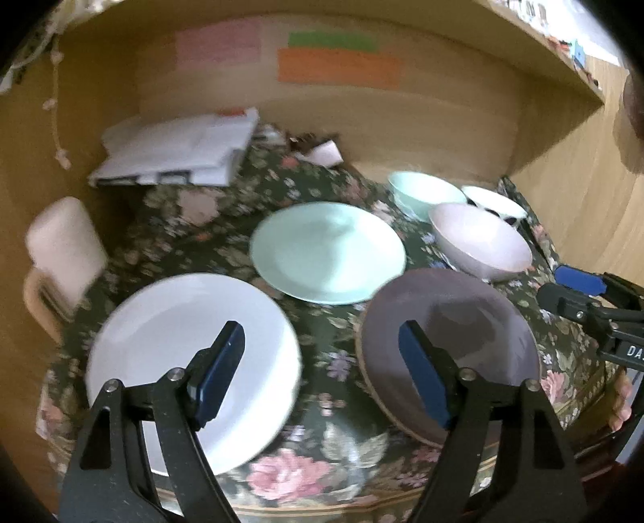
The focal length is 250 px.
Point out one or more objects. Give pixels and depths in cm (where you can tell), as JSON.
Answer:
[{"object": "pink bowl", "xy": [479, 246], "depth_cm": 31.9}, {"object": "purple-grey plate", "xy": [451, 346]}, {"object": "white plate", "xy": [181, 354], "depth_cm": 18.3}, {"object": "white dotted bowl", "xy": [493, 203], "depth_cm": 42.3}, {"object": "mint bowl", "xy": [423, 195]}, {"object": "mint plate", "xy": [326, 252], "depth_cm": 30.6}]

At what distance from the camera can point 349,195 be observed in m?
0.379

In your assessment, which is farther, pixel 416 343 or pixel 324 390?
pixel 324 390

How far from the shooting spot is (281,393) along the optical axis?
154 mm

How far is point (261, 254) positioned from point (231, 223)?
8.2 cm

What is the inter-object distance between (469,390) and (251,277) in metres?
0.244

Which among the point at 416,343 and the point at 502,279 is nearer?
the point at 416,343

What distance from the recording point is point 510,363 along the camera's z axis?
0.176m

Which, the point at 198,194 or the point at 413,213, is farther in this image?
the point at 413,213

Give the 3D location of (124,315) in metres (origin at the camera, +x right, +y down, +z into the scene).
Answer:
(-0.198, 0.056, 0.184)

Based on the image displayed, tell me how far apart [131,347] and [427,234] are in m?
0.406

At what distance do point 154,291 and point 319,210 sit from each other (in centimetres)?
24.6

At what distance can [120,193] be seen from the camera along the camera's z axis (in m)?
0.264

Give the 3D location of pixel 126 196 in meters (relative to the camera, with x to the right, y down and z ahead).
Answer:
(-0.283, -0.092, 0.266)

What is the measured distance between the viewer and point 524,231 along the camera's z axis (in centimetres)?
39.7

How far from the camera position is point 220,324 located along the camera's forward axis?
21.1 cm

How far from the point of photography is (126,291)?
217 millimetres

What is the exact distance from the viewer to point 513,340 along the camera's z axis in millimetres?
192
